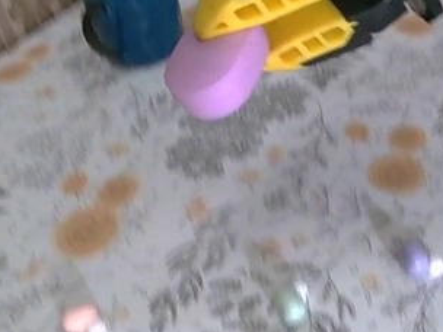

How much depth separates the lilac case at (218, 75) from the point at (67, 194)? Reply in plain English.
Seen from the camera, the point at (67, 194) lies further off than the lilac case at (218, 75) by about 18.4 cm.

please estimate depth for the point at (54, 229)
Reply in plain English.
Seen from the camera, the point at (54, 229) lies at a depth of 41.0 cm.

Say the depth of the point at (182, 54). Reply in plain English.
The z-distance from the camera to the point at (182, 54) is 27.0 cm.

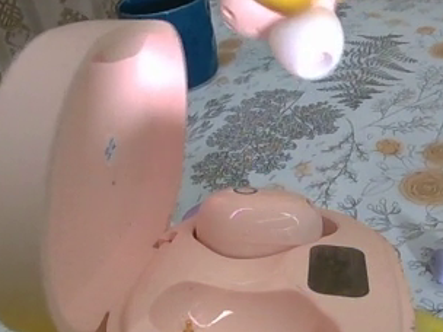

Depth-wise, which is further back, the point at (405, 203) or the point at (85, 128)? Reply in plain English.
Depth comparison of the point at (405, 203) and the point at (85, 128): the farther is the point at (405, 203).

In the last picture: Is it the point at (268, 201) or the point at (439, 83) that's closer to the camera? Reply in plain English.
Weighing the point at (268, 201) against the point at (439, 83) for camera distance, the nearer is the point at (268, 201).

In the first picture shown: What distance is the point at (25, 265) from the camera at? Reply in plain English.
From the lens, the point at (25, 265) is about 38.9 cm away.

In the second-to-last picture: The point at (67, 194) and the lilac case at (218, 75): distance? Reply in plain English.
Going straight from the point at (67, 194) to the lilac case at (218, 75) covers 22.5 cm.

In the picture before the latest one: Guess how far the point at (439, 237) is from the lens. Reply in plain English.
The depth at the point at (439, 237) is 34.8 cm.

